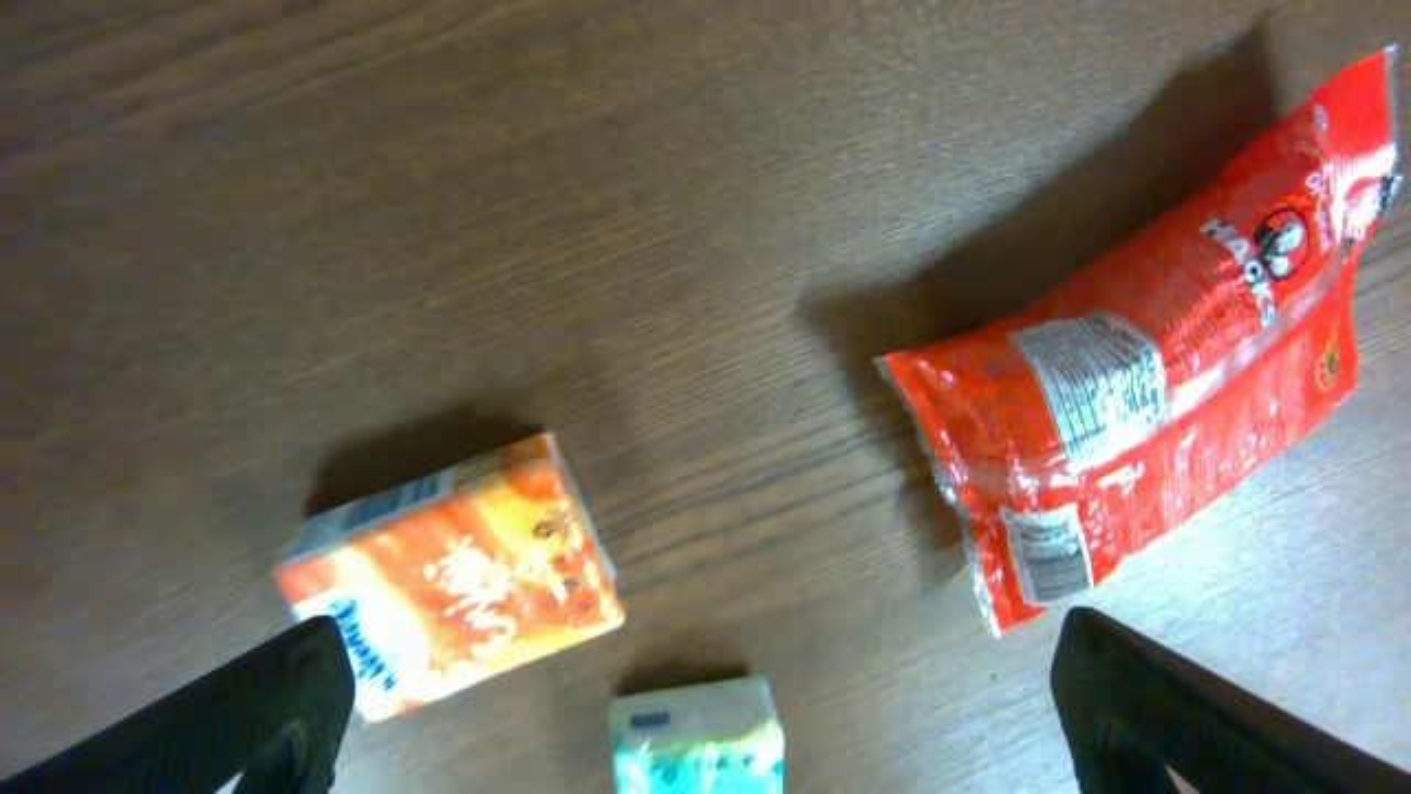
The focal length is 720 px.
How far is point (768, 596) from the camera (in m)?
0.235
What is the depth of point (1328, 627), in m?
0.301
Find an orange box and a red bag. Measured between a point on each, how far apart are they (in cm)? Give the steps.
Orange box: pixel (453, 565), depth ≈ 18.1 cm
Red bag: pixel (1099, 409), depth ≈ 18.5 cm
Offset in the image plane ≈ 17.1 cm
Depth offset = 18.5 − 18.1 = 0.4 cm
Straight-line distance = √(offset in the image plane² + depth offset²) = √(17.1² + 0.4²) = 17.1 cm
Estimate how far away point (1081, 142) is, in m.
0.210
